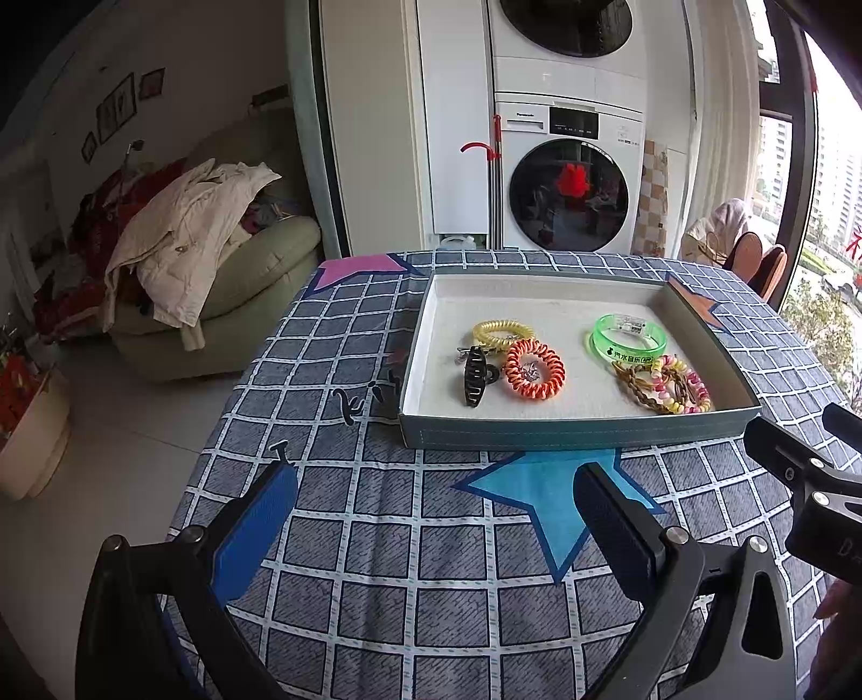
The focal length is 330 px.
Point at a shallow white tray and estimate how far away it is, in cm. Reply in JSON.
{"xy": [572, 314], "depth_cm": 33.2}
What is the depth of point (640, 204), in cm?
109.6
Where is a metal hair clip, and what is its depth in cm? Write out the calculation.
Position in the image: (480, 372)
Edges: (482, 348), (482, 397)
Span in pixels = 397 − 348 = 49 px
Physical span ≈ 3.6 cm
Depth = focal length × physical span / span in pixels = 330 × 3.6 / 49 = 24.2 cm
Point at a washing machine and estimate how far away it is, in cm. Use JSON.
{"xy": [572, 159], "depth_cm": 99.5}
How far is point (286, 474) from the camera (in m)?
0.100
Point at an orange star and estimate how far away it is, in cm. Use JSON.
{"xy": [701, 305], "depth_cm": 34.7}
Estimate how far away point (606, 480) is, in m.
0.090
